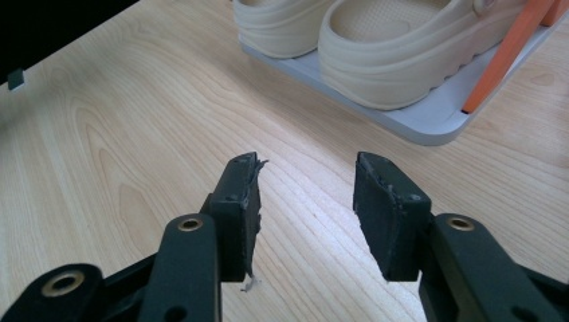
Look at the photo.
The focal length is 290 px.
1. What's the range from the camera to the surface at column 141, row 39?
The surface at column 141, row 39 is at a depth of 38.5 cm.
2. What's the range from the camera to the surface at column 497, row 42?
The surface at column 497, row 42 is at a depth of 22.0 cm.
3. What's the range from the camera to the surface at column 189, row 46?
The surface at column 189, row 46 is at a depth of 34.7 cm.
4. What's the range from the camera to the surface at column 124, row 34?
The surface at column 124, row 34 is at a depth of 40.5 cm.
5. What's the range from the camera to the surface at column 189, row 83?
The surface at column 189, row 83 is at a depth of 30.5 cm.
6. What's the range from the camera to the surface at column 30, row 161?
The surface at column 30, row 161 is at a depth of 29.7 cm.
